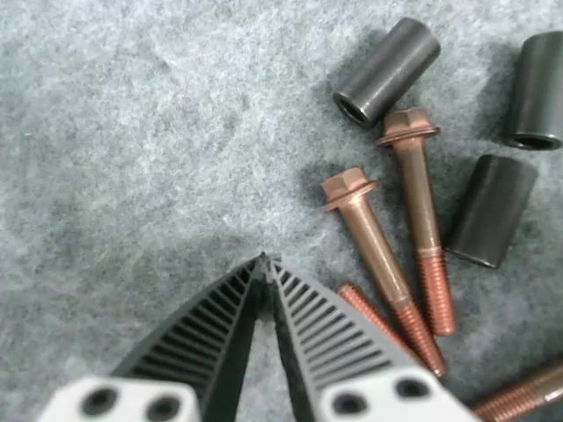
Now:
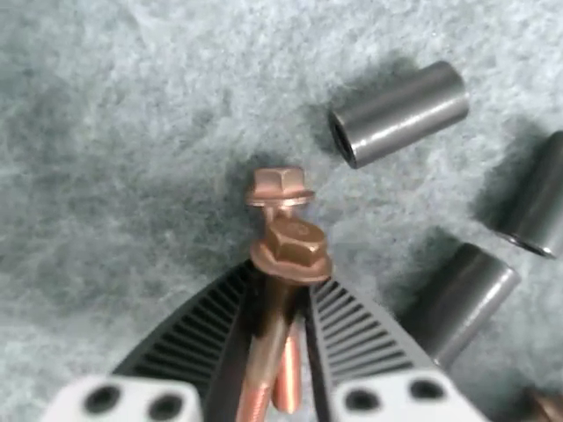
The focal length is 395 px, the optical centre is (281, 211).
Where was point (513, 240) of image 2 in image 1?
[522, 145]
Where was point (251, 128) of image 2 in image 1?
[269, 117]
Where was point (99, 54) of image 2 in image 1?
[146, 99]
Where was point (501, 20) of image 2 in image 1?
out of view
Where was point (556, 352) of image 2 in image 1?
out of view
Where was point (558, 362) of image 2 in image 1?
out of view
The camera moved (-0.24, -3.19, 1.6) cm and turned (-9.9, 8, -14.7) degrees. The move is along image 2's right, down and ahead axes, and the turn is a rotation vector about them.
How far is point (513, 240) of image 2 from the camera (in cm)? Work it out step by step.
In image 1: (522, 145)
Lens distortion: small
Without the rotation = (522, 145) rotated by (9.9, -8, 14.7) degrees = (475, 136)
Disparity in y = 136 - 240 = -104 px
Pixels from centre = 136 - 211 = -75 px
Depth = (focal length * move down - pixels from centre * move ahead) / disparity = (395 * (-3.19) - (-75) * 1.6) / (-104) = (-1260.05 - (-120)) / (-104) = -1140.05 / (-104) = 11.0 cm
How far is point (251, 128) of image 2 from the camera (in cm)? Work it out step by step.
In image 1: (269, 117)
Lens distortion: small
Without the rotation = (269, 117) rotated by (9.9, -8, 14.7) degrees = (247, 33)
Disparity in y = 33 - 128 = -95 px
Pixels from centre = 33 - 211 = -178 px
Depth = (focal length * move down - pixels from centre * move ahead) / disparity = (395 * (-3.19) - (-178) * 1.6) / (-95) = (-1260.05 - (-284.8)) / (-95) = -975.25 / (-95) = 10.3 cm
